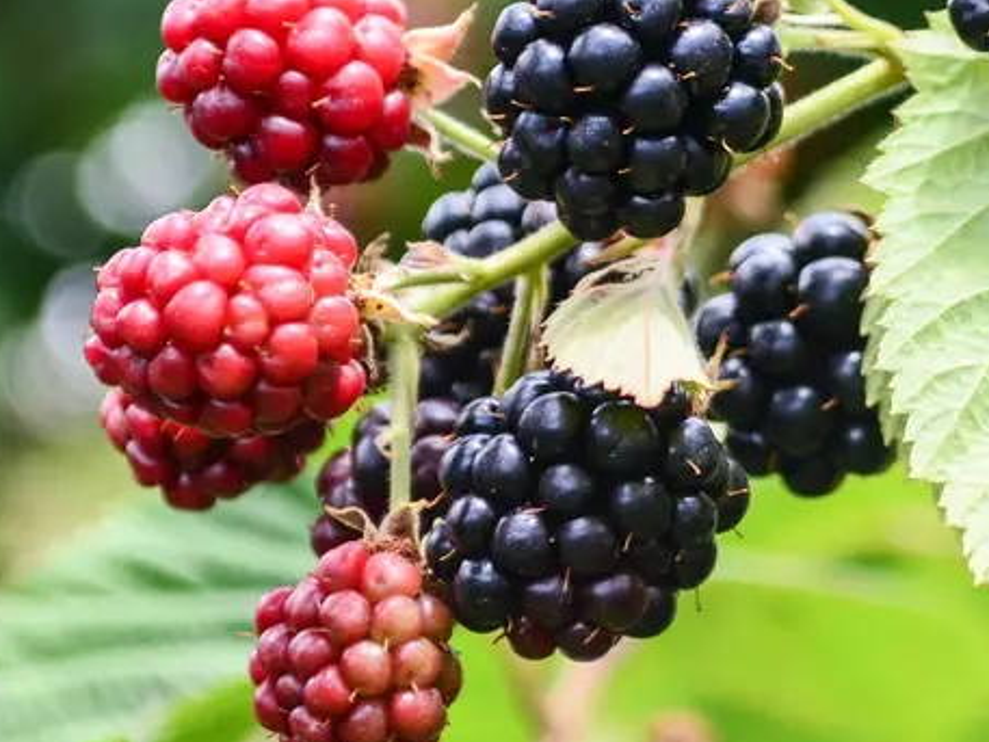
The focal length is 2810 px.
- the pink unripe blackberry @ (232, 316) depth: 20.2 cm
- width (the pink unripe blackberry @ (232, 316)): 1.9 cm
